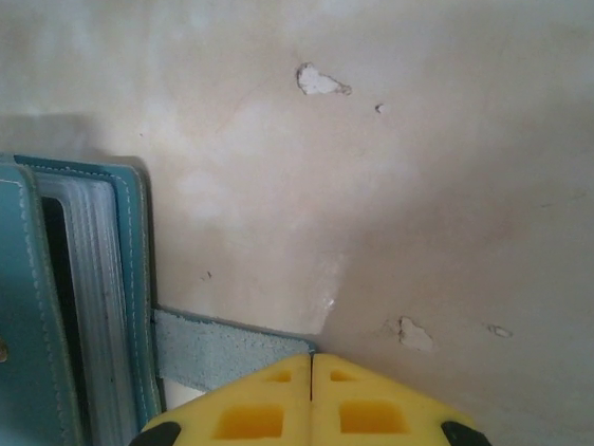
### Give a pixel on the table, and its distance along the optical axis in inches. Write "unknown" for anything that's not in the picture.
x=427, y=172, 3.0 inches

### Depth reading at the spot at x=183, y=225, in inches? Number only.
4.3

